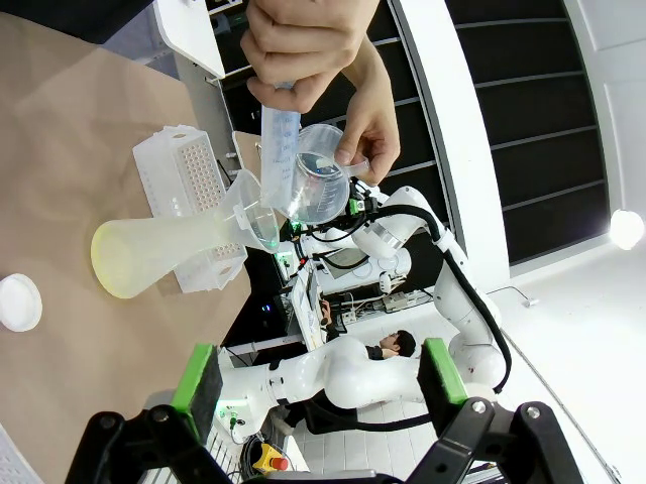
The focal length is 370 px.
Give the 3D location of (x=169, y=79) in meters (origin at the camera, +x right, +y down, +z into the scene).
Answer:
(-0.362, -0.402, 0.750)

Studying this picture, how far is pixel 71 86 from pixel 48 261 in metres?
0.259

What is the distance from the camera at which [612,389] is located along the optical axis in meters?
2.363

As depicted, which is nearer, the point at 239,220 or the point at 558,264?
the point at 239,220

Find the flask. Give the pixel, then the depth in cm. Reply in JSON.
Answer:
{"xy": [152, 257], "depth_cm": 39.0}

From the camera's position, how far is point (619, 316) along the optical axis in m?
3.157

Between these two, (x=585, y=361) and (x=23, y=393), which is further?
(x=585, y=361)

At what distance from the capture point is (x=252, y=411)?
82.3cm

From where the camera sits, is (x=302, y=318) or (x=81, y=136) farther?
(x=302, y=318)

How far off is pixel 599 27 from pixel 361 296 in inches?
209.28

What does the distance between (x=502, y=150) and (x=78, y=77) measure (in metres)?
4.990

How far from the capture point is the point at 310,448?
280.5cm

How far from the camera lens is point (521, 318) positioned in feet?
12.714

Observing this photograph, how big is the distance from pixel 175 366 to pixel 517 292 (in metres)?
4.841

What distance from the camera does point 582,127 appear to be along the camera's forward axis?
4320 mm

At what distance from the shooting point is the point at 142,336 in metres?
0.453

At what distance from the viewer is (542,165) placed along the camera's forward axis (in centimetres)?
446.4

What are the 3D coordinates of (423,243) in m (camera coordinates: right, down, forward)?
(1.363, -0.071, 4.790)
